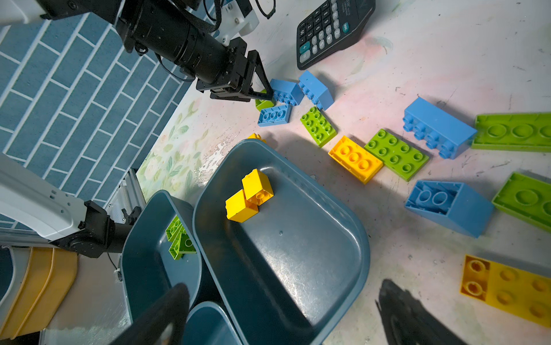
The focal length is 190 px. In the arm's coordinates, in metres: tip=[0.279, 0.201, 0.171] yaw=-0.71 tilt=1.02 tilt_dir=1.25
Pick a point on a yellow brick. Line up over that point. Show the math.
Yellow brick: pixel (242, 209)
Where the gripper would land: (349, 284)
Offset right in the picture ≈ -0.138 m
Offset up in the picture ≈ 0.095 m
Picture right, in the arm's axes = (cos(yaw), sin(yaw)) = (cos(-0.71), sin(-0.71)) = (0.758, -0.652)
Picture up, in the arm's axes = (-sin(yaw), cos(yaw)) = (0.652, 0.758)
Move = offset right × picture right + offset up × picture up = -0.138 × (0.758, -0.652) + 0.095 × (0.652, 0.758) = (-0.043, 0.162) m
Goal = tip + move = (0.279, 0.201) + (-0.043, 0.162) = (0.236, 0.363) m
Length of the move = √((-0.043)² + 0.162²) = 0.168 m
Lined up to begin with (within 0.02 m)? 0.168 ≥ 0.02, so no
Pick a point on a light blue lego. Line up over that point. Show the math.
Light blue lego: pixel (448, 135)
Where the gripper would land: (349, 284)
Offset right in the picture ≈ 0.119 m
Offset up in the picture ≈ 0.122 m
Picture right, in the arm's axes = (cos(yaw), sin(yaw)) = (cos(-0.71), sin(-0.71)) = (0.758, -0.652)
Picture up, in the arm's axes = (-sin(yaw), cos(yaw)) = (0.652, 0.758)
Move = offset right × picture right + offset up × picture up = 0.119 × (0.758, -0.652) + 0.122 × (0.652, 0.758) = (0.170, 0.015) m
Goal = tip + move = (0.279, 0.201) + (0.170, 0.015) = (0.449, 0.216) m
Length of the move = √(0.170² + 0.015²) = 0.171 m
Lined up to begin with (within 0.02 m)? 0.171 ≥ 0.02, so no
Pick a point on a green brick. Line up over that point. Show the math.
Green brick: pixel (402, 158)
Where the gripper would land: (349, 284)
Offset right in the picture ≈ 0.080 m
Offset up in the picture ≈ 0.122 m
Picture right, in the arm's axes = (cos(yaw), sin(yaw)) = (cos(-0.71), sin(-0.71)) = (0.758, -0.652)
Picture up, in the arm's axes = (-sin(yaw), cos(yaw)) = (0.652, 0.758)
Move = offset right × picture right + offset up × picture up = 0.080 × (0.758, -0.652) + 0.122 × (0.652, 0.758) = (0.140, 0.040) m
Goal = tip + move = (0.279, 0.201) + (0.140, 0.040) = (0.419, 0.241) m
Length of the move = √(0.140² + 0.040²) = 0.146 m
Lined up to begin with (within 0.02 m)? 0.146 ≥ 0.02, so no
